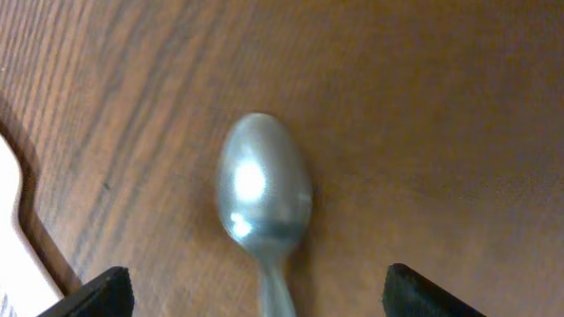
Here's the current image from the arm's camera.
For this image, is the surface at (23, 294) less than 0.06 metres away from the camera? No.
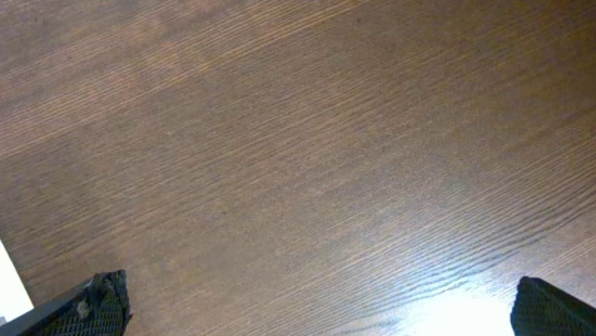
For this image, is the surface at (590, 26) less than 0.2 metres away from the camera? No.
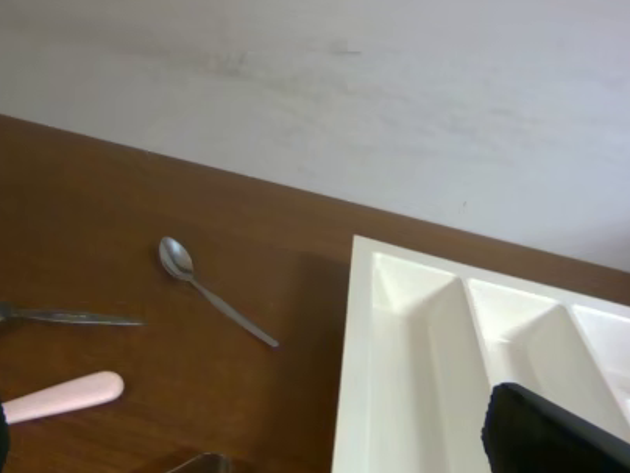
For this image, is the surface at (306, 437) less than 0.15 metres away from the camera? No.
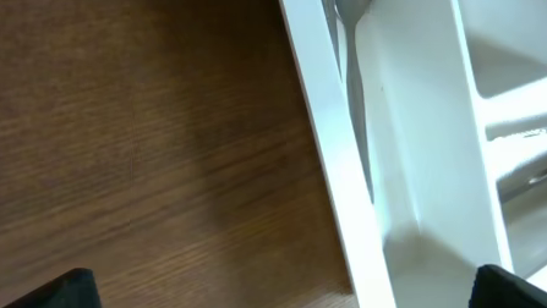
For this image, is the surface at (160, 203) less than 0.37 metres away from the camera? Yes.
